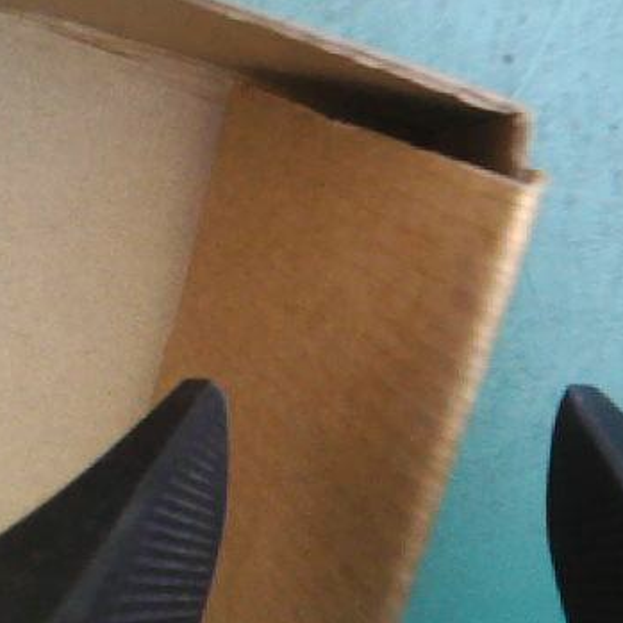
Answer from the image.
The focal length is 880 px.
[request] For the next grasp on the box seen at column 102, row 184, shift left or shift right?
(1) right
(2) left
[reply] 2
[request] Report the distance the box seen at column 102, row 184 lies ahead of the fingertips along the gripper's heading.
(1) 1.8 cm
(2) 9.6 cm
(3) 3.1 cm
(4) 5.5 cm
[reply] 2
